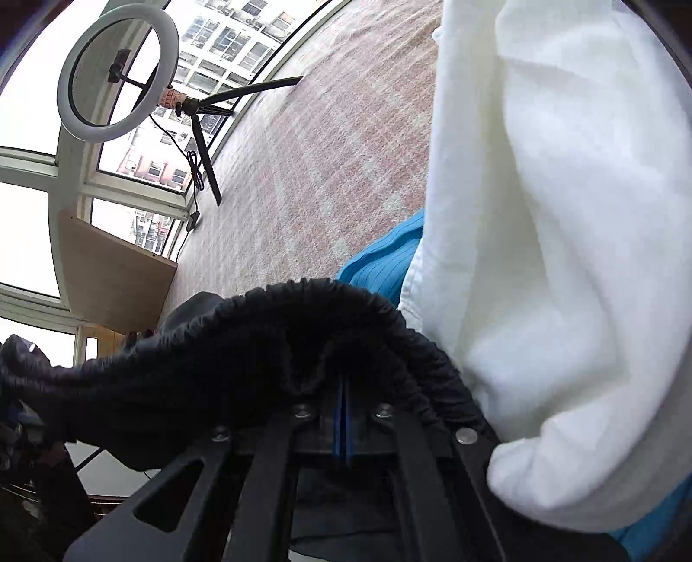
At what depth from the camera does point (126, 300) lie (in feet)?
2.18

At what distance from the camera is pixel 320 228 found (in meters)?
0.20

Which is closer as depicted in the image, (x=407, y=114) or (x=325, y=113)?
(x=407, y=114)

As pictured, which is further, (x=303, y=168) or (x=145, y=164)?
(x=145, y=164)

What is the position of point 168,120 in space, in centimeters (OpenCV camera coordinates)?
(-41.9, -39.3, 42.5)

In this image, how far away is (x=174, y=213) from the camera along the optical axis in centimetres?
60.3

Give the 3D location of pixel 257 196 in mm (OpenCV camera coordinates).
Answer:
(-109, -112, 301)

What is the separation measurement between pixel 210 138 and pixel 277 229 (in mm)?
488

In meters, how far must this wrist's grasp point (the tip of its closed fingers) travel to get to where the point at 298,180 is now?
0.18

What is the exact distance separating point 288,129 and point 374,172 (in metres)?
0.19

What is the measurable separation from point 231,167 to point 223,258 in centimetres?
19.7

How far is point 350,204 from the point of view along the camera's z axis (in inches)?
7.22

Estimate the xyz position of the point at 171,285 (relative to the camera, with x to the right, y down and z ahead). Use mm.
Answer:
(-519, -8, 662)

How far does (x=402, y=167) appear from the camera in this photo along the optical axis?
0.15 m

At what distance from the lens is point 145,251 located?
1.797 ft

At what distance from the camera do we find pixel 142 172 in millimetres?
475

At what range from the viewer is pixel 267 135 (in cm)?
33.2

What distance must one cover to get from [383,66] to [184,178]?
0.60 meters

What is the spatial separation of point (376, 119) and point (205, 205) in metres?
0.47

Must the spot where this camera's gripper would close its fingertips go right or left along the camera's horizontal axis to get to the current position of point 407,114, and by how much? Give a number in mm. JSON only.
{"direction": "right", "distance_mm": 43}

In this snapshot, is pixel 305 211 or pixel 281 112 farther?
pixel 281 112

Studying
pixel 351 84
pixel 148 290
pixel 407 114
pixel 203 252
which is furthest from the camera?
pixel 148 290

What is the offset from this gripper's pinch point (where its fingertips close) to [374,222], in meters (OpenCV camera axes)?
(0.017, -0.078, 0.036)

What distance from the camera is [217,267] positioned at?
1.182 ft

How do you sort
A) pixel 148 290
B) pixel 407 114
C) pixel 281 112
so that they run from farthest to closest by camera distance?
pixel 148 290, pixel 281 112, pixel 407 114

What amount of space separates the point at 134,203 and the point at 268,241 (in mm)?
596
